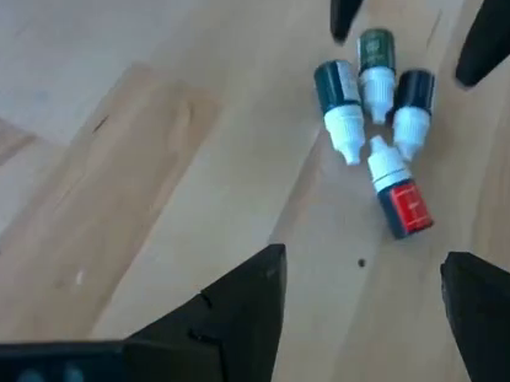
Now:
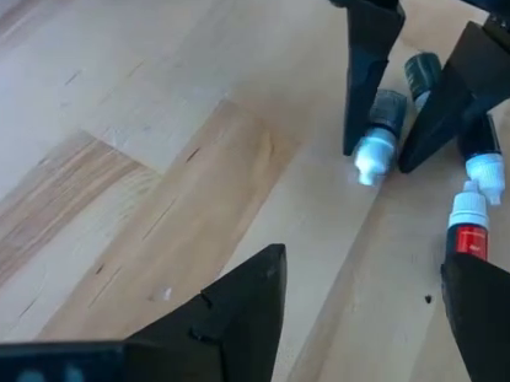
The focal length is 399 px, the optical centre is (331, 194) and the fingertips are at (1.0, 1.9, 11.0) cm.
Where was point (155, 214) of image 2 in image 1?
[59, 191]
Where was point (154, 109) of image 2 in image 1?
[49, 75]
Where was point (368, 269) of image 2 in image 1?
[300, 235]
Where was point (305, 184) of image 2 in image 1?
[229, 149]
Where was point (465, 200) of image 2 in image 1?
[387, 161]
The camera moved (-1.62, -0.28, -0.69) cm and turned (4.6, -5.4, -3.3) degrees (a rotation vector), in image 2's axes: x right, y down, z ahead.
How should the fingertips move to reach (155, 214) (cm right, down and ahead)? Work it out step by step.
In image 1: (59, 191)
Lens distortion: small
With the camera's turn undone = (59, 191) rotated by (-4.6, 5.4, 3.3) degrees = (110, 209)
Disparity in x = 110 − 155 = -45 px
Pixels from centre = 110 − 331 = -221 px
Depth = (focal length × move right − pixels from centre × move ahead) / disparity = (399 × (-1.62) − (-221) × (-0.69)) / (-45) = (-646.38 − 152.49) / (-45) = -798.87 / (-45) = 17.8 cm
Right of the camera = (x − centre x) × depth / focal length = (155 − 331) × 17.8 / 399 = -7.9 cm
Down from the camera = (y − centre y) × depth / focal length = (214 − 194) × 17.8 / 399 = 0.9 cm
From the fingertips = (right, down, depth) − fingertips = (-7.9, 0.9, 17.8) − (1.0, 1.9, 11.0) = (-8.9, -1.0, 6.8) cm
Between the fingers? no
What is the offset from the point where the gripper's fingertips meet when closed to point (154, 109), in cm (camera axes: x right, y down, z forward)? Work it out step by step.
In image 1: (49, 75)
Lens distortion: small
With the camera's turn undone = (49, 75) rotated by (-4.6, 5.4, 3.3) degrees = (113, 101)
Disparity in x = 113 − 154 = -41 px
Pixels from centre = 113 − 331 = -218 px
Depth = (focal length × move right − pixels from centre × move ahead) / disparity = (399 × (-1.62) − (-218) × (-0.69)) / (-41) = (-646.38 − 150.42) / (-41) = -796.8 / (-41) = 19.4 cm
Right of the camera = (x − centre x) × depth / focal length = (154 − 331) × 19.4 / 399 = -8.6 cm
Down from the camera = (y − centre y) × depth / focal length = (109 − 194) × 19.4 / 399 = -4.1 cm
From the fingertips = (right, down, depth) − fingertips = (-8.6, -4.1, 19.4) − (1.0, 1.9, 11.0) = (-9.6, -6.0, 8.4) cm
Between the fingers? no
